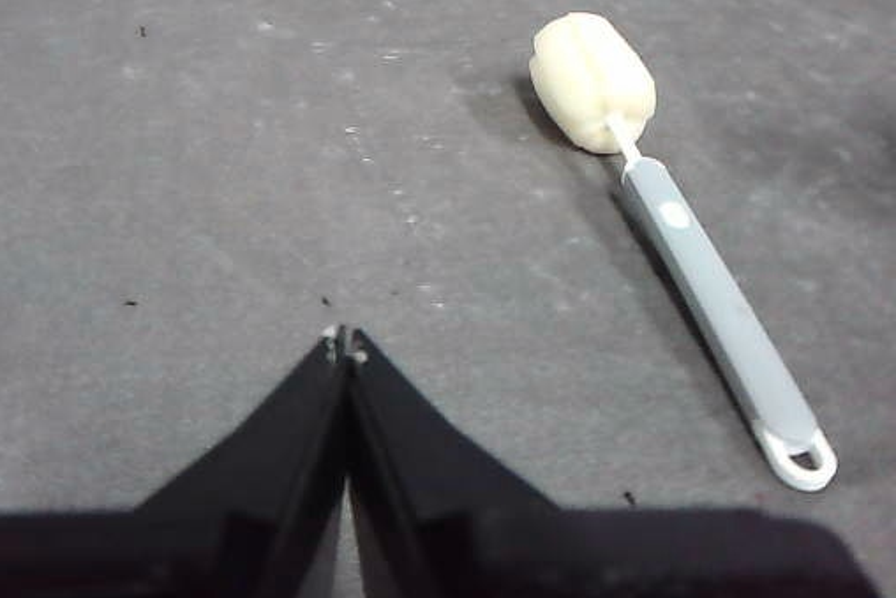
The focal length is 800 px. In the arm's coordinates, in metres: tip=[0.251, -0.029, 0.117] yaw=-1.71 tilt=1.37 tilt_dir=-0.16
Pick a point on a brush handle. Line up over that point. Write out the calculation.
Brush handle: pixel (784, 424)
Spot straight below the gripper: below the picture
Error right in the picture ≈ 0.156 m
Error up in the picture ≈ 0.088 m
Picture right, in the arm's axes = (cos(yaw), sin(yaw)) = (cos(-1.71), sin(-1.71)) = (-0.139, -0.990)
Picture up, in the arm's axes = (-sin(yaw), cos(yaw)) = (0.990, -0.139)
Move = error right × picture right + error up × picture up = 0.156 × (-0.139, -0.990) + 0.088 × (0.990, -0.139) = (0.065, -0.167) m
Goal = tip + move = (0.251, -0.029) + (0.065, -0.167) = (0.316, -0.196) m
Distance to move = √(0.065² + (-0.167)²) = 0.179 m
Lined up before moving (within 0.02 m)? 0.179 ≥ 0.02, so no
